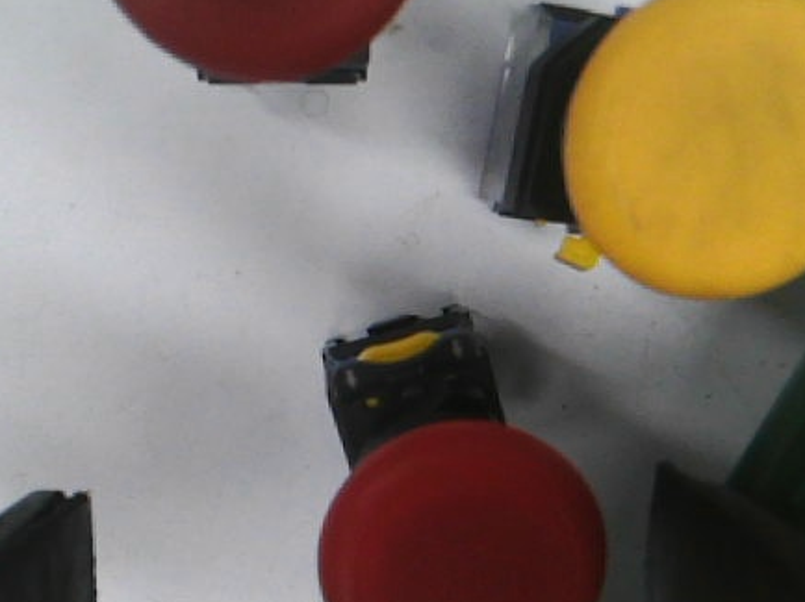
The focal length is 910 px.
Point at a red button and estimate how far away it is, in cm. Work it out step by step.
Position in the image: (462, 543)
Edge pixels: (319, 555), (603, 555)
Size in the image = 603 - 319 = 284 px
Actual size ≈ 3.8 cm
Distance from the camera = focal length · actual size / size in the image = 910 · 3.8 / 284 = 12.2 cm
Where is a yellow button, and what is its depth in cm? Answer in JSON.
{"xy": [726, 141], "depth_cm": 10.8}
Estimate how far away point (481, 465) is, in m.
0.117
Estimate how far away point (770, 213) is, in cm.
11.0
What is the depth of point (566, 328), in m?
0.192
